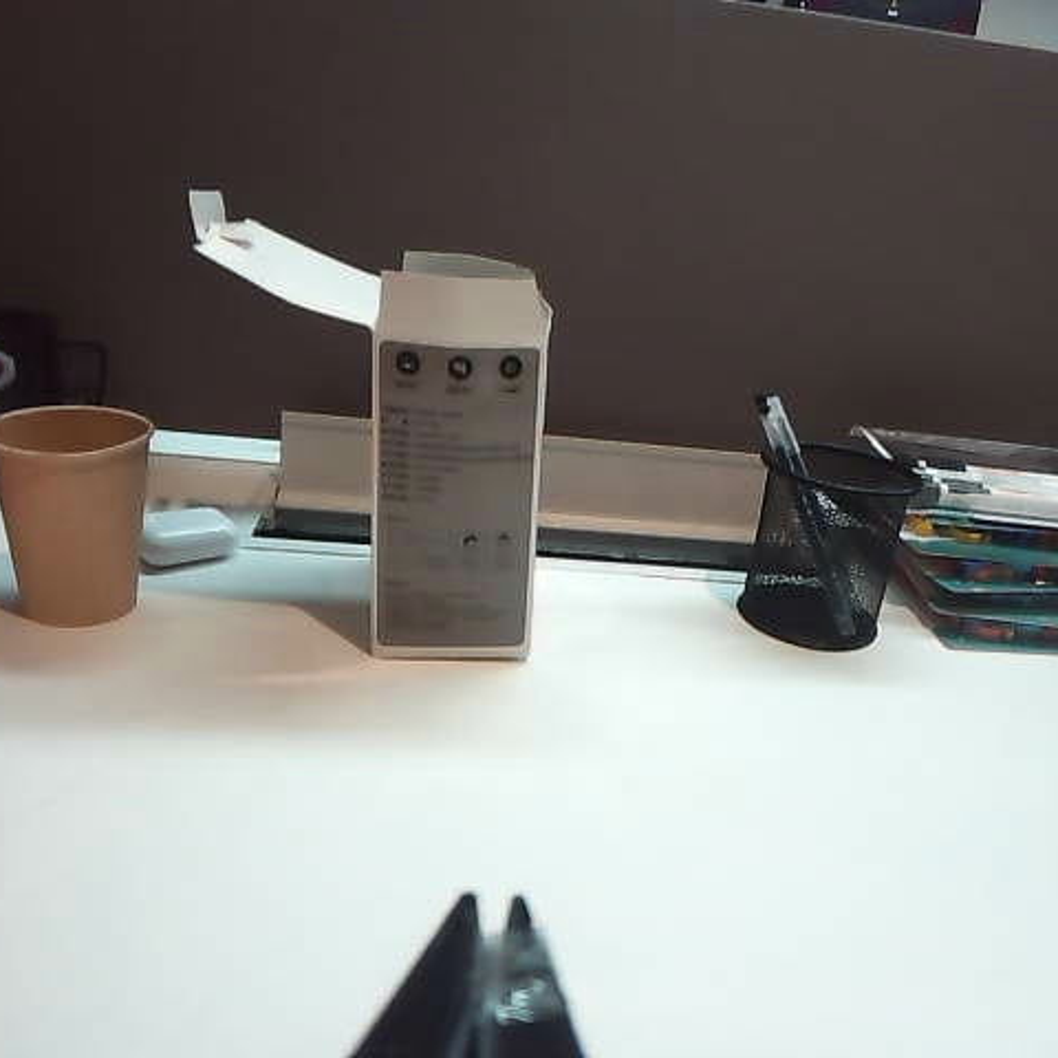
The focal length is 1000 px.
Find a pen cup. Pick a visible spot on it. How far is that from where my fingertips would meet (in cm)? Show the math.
Where the fingertips would meet: pixel (489, 933), depth ≈ 9.5 cm
Pen cup: pixel (829, 519), depth ≈ 54.8 cm
Ahead = object depth - fingertip depth = 54.8 - 9.5 = 45.3 cm
Right of the fingertips ≈ 14.2 cm
Down from the fingertips ≈ -4.5 cm
Total distance = sqrt(ahead^2 + right^2 + down^2) = sqrt(45.3^2 + 14.2^2 + (-4.5)^2) = 47.7 cm
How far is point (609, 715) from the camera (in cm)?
47.6
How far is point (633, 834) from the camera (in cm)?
39.6
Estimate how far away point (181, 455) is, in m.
0.699
